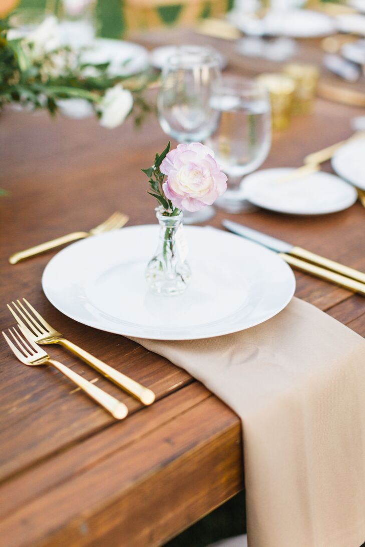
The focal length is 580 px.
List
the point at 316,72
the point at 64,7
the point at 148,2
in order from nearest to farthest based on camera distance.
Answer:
1. the point at 316,72
2. the point at 64,7
3. the point at 148,2

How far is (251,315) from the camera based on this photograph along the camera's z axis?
60cm

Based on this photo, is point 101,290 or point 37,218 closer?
point 101,290

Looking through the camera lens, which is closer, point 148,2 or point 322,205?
point 322,205

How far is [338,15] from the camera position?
2.41 meters

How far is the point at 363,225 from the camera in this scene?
909 mm

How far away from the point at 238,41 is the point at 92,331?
1611 mm

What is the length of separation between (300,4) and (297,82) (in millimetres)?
1343

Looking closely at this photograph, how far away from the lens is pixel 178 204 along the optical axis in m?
0.57

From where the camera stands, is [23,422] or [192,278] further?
[192,278]

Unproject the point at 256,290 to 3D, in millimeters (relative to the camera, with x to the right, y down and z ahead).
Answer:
(83, 19, 655)

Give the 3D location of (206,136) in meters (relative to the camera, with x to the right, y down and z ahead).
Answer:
(0.04, -0.24, 1.01)

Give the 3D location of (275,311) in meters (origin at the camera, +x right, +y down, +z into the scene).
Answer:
(0.10, 0.04, 0.60)

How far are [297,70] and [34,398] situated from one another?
1.09m

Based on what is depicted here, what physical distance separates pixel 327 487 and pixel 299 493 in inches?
1.6

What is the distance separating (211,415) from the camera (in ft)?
1.69

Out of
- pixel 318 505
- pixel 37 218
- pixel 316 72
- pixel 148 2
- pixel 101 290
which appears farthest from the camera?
pixel 148 2

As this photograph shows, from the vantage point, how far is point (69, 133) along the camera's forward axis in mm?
1282

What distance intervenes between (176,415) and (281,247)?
1.16ft

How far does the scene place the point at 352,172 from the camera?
1035 mm

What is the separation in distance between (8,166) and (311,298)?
677 millimetres

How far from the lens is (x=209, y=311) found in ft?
2.05

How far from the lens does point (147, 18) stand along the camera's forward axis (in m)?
3.04
